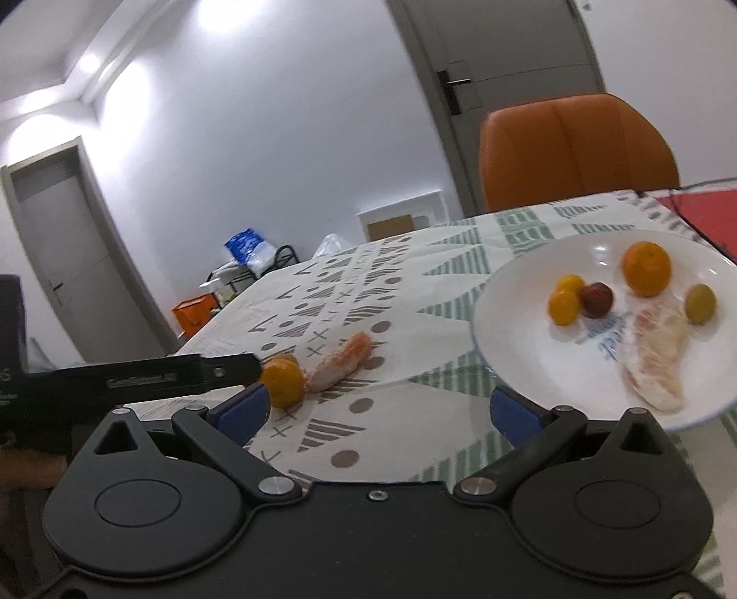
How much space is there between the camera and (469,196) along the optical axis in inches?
63.19

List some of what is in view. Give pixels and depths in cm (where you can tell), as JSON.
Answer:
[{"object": "plate", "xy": [516, 295], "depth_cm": 23.9}, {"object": "green fruit", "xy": [700, 303]}, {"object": "pomelo segment", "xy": [657, 360], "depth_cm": 14.1}, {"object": "dark red fruit", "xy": [597, 300], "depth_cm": 20.2}]

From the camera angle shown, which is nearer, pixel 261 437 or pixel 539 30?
pixel 261 437

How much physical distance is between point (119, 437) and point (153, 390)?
0.280 ft

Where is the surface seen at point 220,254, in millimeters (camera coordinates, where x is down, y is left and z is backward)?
(-342, 1077, -2159)

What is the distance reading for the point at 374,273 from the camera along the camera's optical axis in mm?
430

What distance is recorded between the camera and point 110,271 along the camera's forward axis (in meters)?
2.12

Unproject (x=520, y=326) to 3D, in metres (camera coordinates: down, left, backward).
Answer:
(0.015, -0.098, -0.222)

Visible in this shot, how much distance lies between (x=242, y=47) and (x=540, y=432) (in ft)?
6.98

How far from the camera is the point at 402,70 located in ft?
4.45

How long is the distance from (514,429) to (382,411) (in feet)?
0.43

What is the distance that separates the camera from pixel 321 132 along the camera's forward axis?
160.8cm

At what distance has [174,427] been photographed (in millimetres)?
75

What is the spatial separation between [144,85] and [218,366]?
2.59 meters

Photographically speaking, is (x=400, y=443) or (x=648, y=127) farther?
(x=648, y=127)

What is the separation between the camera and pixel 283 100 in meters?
1.54

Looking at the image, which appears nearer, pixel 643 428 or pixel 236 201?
pixel 643 428

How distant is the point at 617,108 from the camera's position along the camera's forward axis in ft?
1.76
